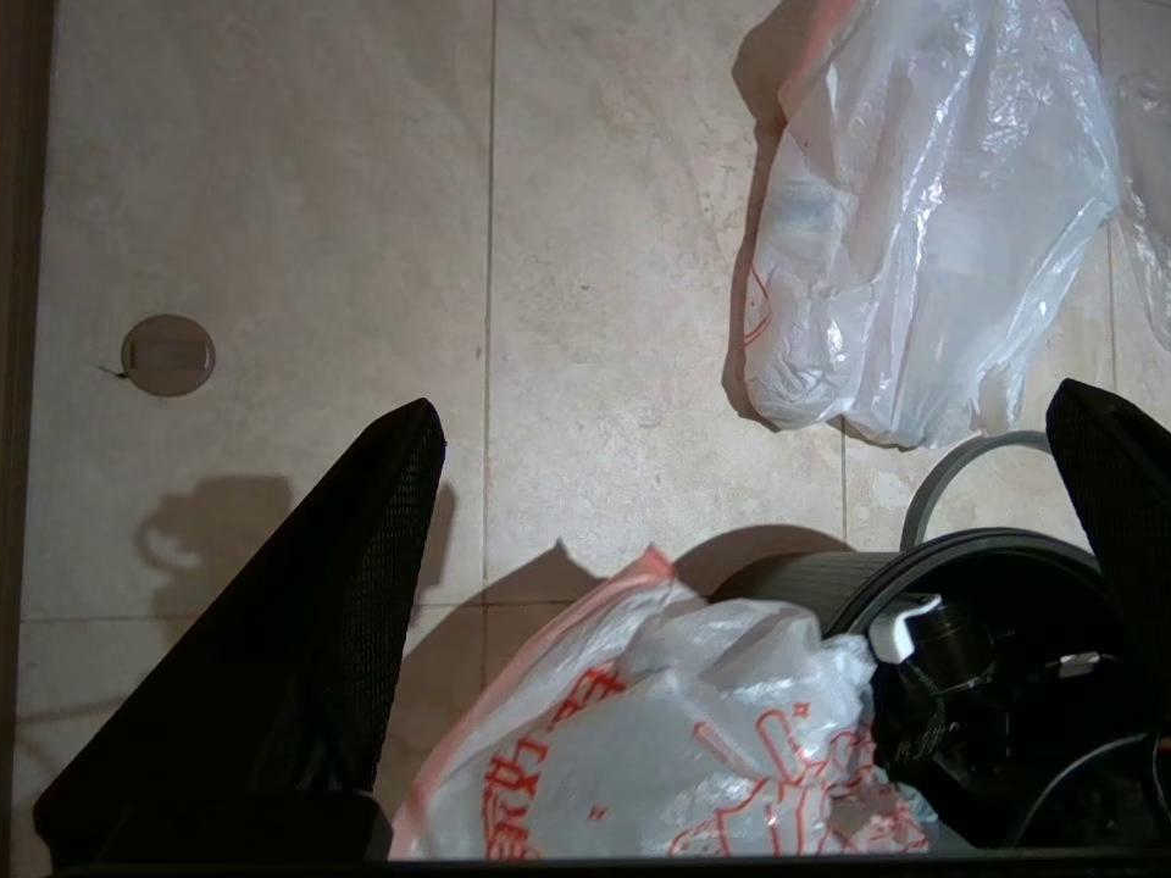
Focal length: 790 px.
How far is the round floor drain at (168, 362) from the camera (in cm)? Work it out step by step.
Real size ≈ 5.8 cm
Opposite edges: (168, 315), (168, 395)
Size in pixels = 395 - 315 = 80 px
Distance = focal length × real size / size in pixels = 790 × 5.8 / 80 = 57.3 cm
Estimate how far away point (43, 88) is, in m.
0.545
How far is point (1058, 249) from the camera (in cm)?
60.7
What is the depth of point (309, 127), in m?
0.593
